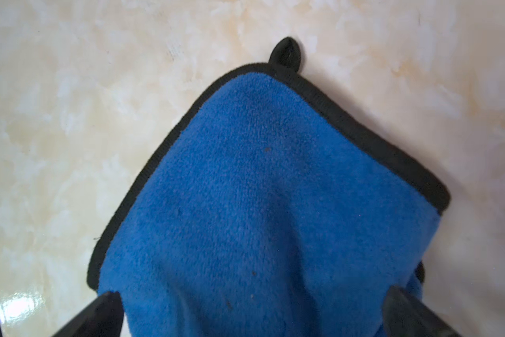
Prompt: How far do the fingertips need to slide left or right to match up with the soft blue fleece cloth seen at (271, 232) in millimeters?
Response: Right by 9 mm.

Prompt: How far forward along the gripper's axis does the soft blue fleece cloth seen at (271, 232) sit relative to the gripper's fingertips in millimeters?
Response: 29 mm.

